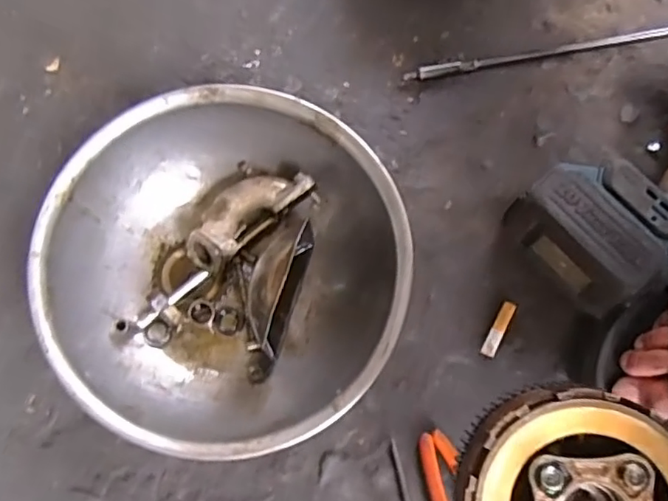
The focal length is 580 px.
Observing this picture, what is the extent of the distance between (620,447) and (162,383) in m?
0.308

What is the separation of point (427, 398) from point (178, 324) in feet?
0.682

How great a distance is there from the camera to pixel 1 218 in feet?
1.545

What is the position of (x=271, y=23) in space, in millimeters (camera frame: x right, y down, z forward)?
(-58, -208, 538)

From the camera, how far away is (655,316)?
0.468m

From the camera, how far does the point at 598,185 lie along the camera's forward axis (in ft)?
1.465

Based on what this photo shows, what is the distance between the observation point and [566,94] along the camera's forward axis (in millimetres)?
551

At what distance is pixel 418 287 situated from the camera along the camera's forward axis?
19.48 inches

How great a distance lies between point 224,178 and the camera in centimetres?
49.0

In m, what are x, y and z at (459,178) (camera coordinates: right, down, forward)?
(0.111, -0.063, 0.522)

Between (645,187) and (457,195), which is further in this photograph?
(457,195)

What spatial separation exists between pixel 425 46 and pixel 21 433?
0.478 metres

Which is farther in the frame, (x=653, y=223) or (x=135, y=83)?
(x=135, y=83)

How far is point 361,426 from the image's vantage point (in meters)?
0.452

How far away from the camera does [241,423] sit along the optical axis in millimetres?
406

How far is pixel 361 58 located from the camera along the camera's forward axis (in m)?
0.539

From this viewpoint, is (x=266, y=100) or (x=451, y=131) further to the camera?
(x=451, y=131)

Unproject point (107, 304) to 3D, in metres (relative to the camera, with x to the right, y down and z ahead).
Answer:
(-0.178, 0.042, 0.446)

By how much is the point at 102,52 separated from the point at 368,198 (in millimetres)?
290

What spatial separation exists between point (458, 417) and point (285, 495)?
0.147 m

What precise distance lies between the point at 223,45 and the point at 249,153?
0.401 feet
